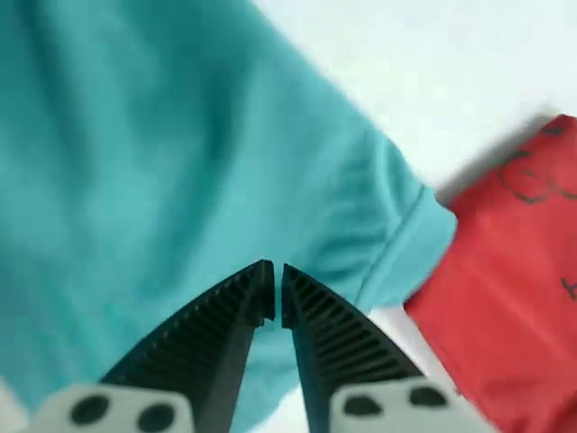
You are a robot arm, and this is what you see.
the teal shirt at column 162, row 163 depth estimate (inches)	7.2
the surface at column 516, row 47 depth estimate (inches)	8.8
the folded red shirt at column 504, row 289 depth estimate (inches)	8.1
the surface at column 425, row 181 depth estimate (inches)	8.5
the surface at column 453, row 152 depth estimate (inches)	8.6
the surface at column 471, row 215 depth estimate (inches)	7.9
